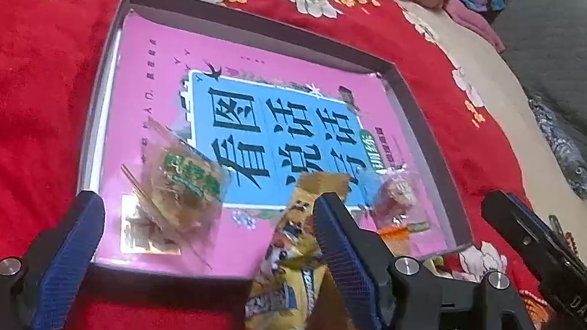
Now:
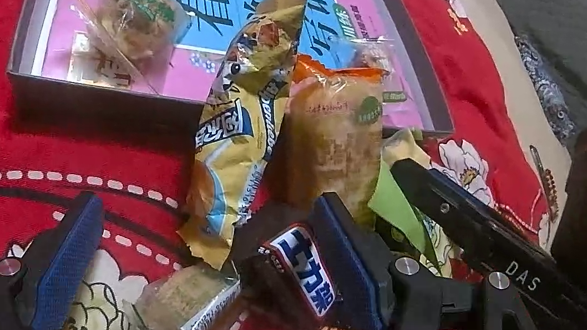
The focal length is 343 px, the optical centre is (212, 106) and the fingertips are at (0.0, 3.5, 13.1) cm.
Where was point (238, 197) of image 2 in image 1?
out of view
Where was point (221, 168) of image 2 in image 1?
out of view
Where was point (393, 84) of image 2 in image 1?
[417, 215]
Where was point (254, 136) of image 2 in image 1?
[298, 308]
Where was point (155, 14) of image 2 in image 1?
[203, 190]
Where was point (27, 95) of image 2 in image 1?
[89, 272]
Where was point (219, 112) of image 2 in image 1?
[267, 290]
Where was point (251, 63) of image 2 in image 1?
[296, 249]
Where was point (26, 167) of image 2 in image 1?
out of view
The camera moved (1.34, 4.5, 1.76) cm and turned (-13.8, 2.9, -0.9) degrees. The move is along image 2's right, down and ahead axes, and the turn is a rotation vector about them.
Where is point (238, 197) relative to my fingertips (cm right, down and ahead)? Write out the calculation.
In image 1: out of view, so can't triangulate
Depth ≈ 12.5 cm
Right of the camera = (x - centre x) · depth / focal length = (238 - 212) · 12.5 / 343 = 0.9 cm
Down from the camera = (y - centre y) · depth / focal length = (197 - 106) · 12.5 / 343 = 3.3 cm
From the fingertips = (right, down, depth) - fingertips = (0.9, 3.3, 12.5) - (0.0, 3.5, 13.1) = (0.9, -0.2, -0.6) cm
Would closing now pinch that exact spot? yes
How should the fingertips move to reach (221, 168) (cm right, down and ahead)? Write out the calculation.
In image 1: out of view, so can't triangulate
Depth ≈ 12.7 cm
Right of the camera = (x - centre x) · depth / focal length = (221 - 212) · 12.7 / 343 = 0.3 cm
Down from the camera = (y - centre y) · depth / focal length = (168 - 106) · 12.7 / 343 = 2.3 cm
From the fingertips = (right, down, depth) - fingertips = (0.3, 2.3, 12.7) - (0.0, 3.5, 13.1) = (0.3, -1.2, -0.4) cm
Would closing now pinch that exact spot? maybe
